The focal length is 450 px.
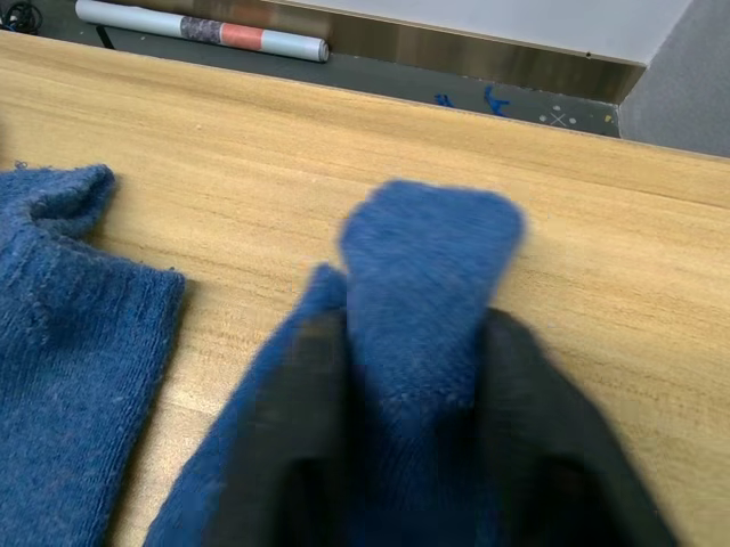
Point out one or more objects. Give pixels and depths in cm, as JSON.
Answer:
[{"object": "paper roll", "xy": [200, 26], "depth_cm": 95.7}]

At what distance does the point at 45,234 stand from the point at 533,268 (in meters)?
0.126

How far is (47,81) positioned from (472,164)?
0.158 meters

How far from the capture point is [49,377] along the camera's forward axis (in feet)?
0.337

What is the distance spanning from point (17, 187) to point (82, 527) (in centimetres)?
9.9

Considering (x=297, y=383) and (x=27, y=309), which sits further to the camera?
(x=27, y=309)

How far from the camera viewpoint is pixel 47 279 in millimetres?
103

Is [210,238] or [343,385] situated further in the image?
[210,238]

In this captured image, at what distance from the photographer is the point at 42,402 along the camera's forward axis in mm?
101

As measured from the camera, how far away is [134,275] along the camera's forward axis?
11.7cm

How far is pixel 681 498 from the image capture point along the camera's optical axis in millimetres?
98

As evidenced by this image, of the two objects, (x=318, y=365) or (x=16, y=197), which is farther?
(x=16, y=197)

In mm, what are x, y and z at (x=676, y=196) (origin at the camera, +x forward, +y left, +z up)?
(135, -96, 23)

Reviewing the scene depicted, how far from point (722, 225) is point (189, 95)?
0.588ft

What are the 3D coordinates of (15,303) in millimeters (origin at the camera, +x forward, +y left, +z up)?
(99, 79, -7)

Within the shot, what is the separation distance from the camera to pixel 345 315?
0.088 m

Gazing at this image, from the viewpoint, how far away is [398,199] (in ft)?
0.382

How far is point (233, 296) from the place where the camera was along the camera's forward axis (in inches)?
4.70
